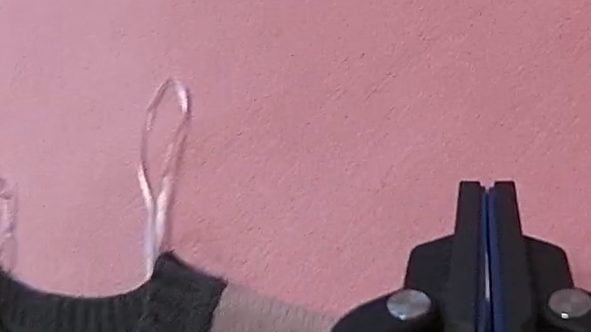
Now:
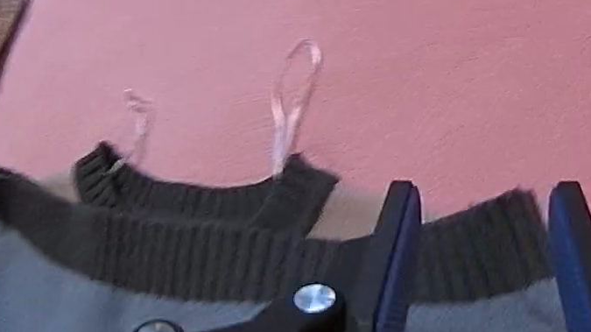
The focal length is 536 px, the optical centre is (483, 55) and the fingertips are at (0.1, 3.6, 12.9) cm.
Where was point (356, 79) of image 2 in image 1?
[245, 125]
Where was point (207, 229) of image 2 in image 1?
out of view
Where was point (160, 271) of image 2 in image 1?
out of view
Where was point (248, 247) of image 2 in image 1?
out of view
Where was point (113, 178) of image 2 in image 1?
out of view
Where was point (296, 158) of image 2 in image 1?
[168, 258]
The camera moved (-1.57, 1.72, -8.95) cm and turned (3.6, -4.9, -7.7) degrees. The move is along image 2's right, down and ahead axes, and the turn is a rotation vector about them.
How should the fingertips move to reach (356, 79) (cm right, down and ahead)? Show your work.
In image 1: (245, 125)
Lens distortion: too large to triangulate
Depth by eye ≈ 29.3 cm
Right of the camera ≈ -7.1 cm
Down from the camera ≈ 1.3 cm
Offset = (right, down, depth) - fingertips = (-7.1, 1.3, 29.3) - (0.1, 3.6, 12.9) = (-7.2, -2.3, 16.4) cm
Between the fingers? no
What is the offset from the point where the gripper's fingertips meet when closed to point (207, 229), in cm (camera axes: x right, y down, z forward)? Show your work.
In image 1: out of view, so can't triangulate
Depth by eye ≈ 22.5 cm
Right of the camera ≈ -13.4 cm
Down from the camera ≈ 8.4 cm
Offset = (right, down, depth) - fingertips = (-13.4, 8.4, 22.5) - (0.1, 3.6, 12.9) = (-13.5, 4.8, 9.6) cm
Between the fingers? no
